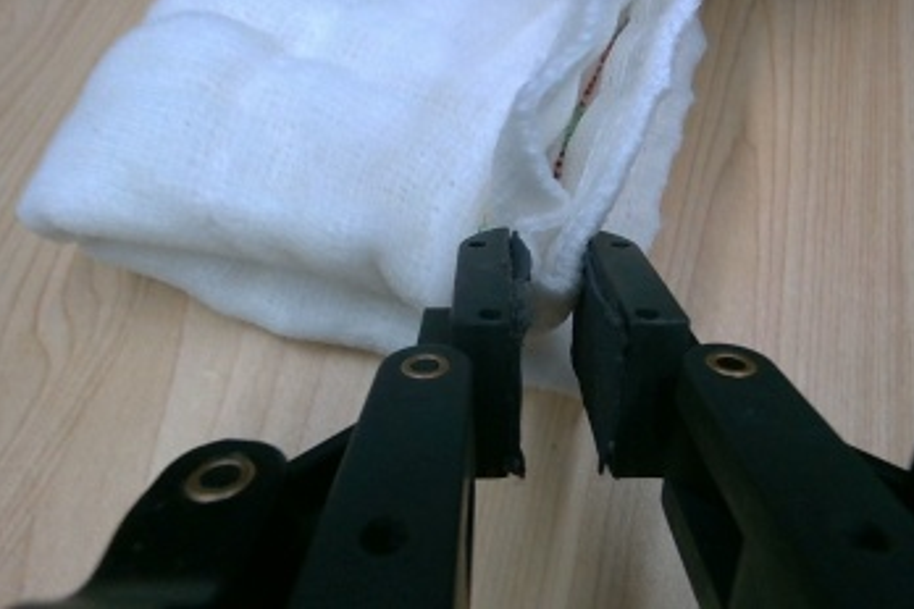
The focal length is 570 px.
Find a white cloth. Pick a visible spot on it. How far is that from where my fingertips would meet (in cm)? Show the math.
Where the fingertips would meet: pixel (529, 269), depth ≈ 10.8 cm
White cloth: pixel (316, 124), depth ≈ 12.1 cm
Ahead = object depth - fingertip depth = 12.1 - 10.8 = 1.3 cm
Right of the fingertips ≈ -4.5 cm
Down from the fingertips ≈ -3.2 cm
Straight-line distance = √(ahead² + right² + down²) = √(1.3² + (-4.5)² + (-3.2)²) = 5.7 cm
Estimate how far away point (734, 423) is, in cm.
6.2
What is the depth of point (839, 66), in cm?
15.7
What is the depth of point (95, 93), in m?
0.126
